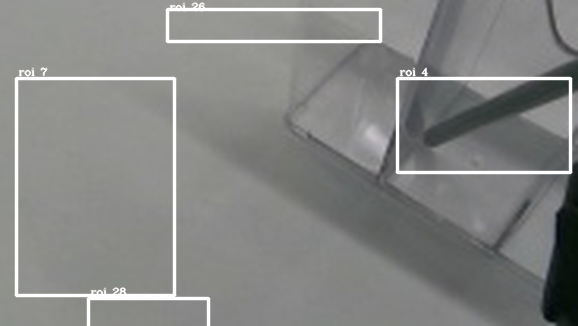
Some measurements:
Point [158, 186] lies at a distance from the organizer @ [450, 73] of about ten centimetres.
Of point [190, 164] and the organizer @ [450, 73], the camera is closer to the organizer @ [450, 73].
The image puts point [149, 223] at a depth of twenty-three centimetres.
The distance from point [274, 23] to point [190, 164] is eight centimetres.
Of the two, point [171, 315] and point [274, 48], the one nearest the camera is point [171, 315].
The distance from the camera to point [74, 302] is twenty-one centimetres.
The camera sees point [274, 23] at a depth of twenty-nine centimetres.
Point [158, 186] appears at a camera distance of twenty-four centimetres.
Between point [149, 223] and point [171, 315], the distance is three centimetres.
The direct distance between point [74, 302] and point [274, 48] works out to thirteen centimetres.
